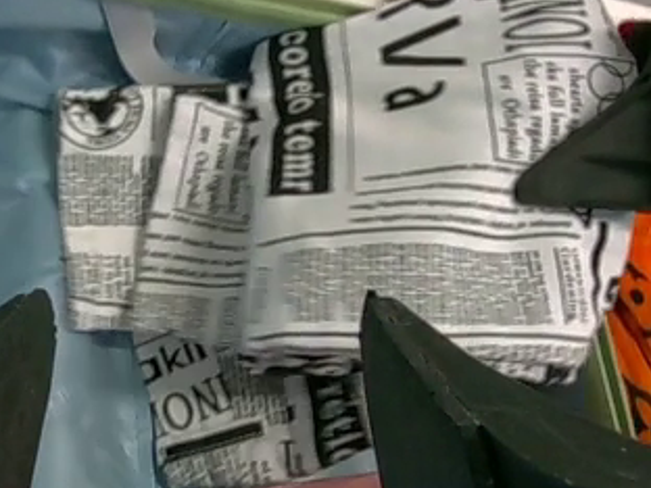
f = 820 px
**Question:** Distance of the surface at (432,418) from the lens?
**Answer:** 99 mm

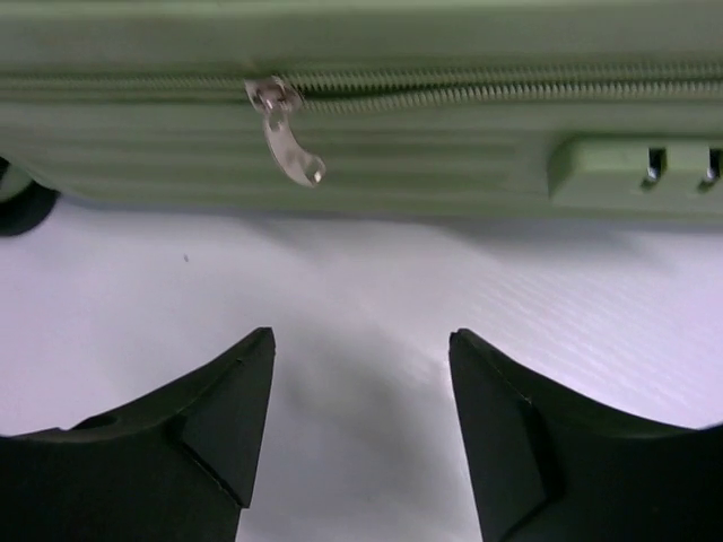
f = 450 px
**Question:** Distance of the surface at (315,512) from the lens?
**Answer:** 194 mm

